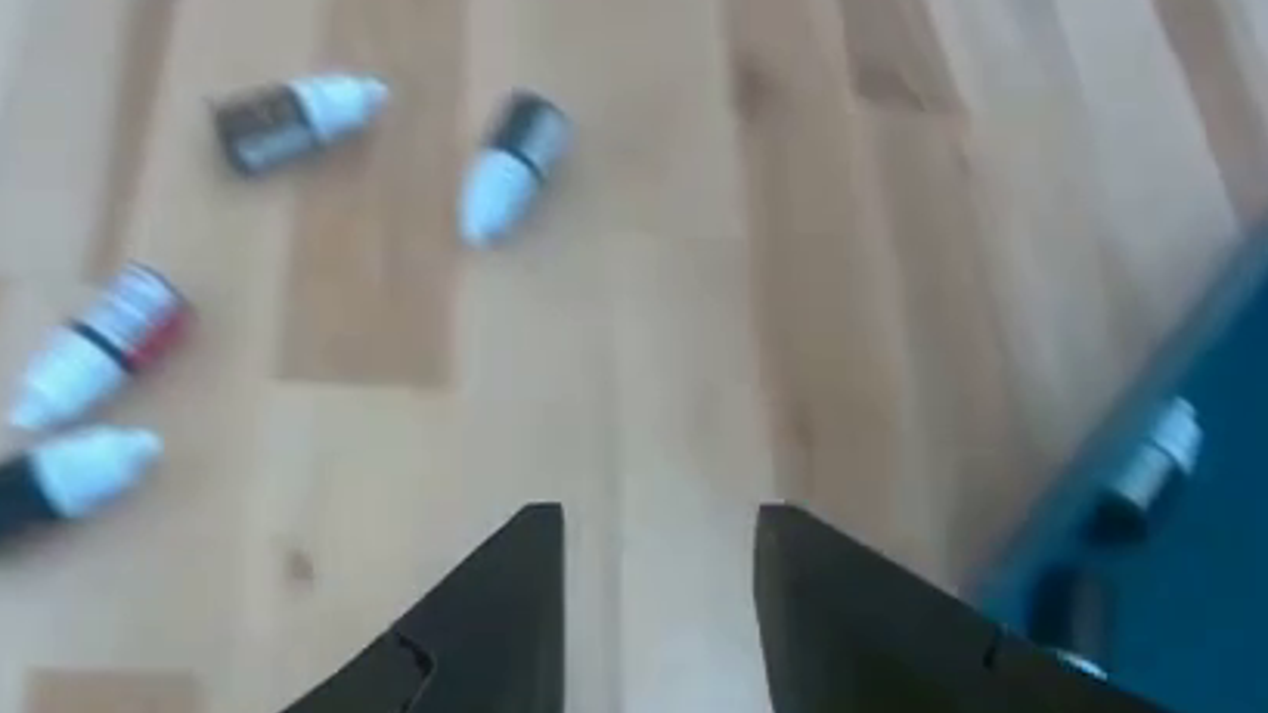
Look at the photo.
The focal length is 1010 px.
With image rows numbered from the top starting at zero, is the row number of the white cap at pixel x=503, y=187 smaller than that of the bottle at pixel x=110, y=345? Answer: yes
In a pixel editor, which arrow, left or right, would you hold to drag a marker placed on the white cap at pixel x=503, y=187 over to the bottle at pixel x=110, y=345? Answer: left
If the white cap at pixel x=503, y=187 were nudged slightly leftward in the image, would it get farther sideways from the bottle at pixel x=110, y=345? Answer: no
